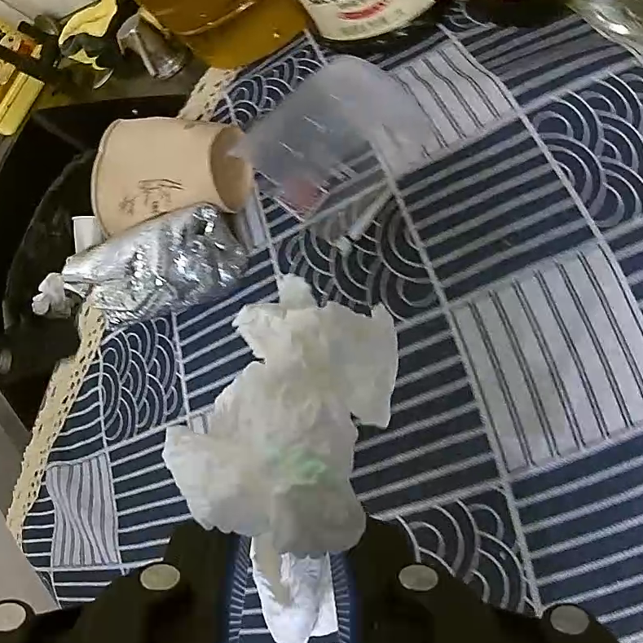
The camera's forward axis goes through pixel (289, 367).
With axes x forward, y right, z up, give the vector in mm that goes from the camera to the brown paper cup. Answer: (259, -74, 108)
Estimate where the black faucet is relative to the camera in 3D, returning x, y, z in mm with axes x forward, y right, z up. Answer: (507, -318, 381)
Estimate where the silver foil wrapper is relative to the camera in 3D, returning x, y, z in mm with axes x forward, y right, z up. Answer: (239, -54, 49)
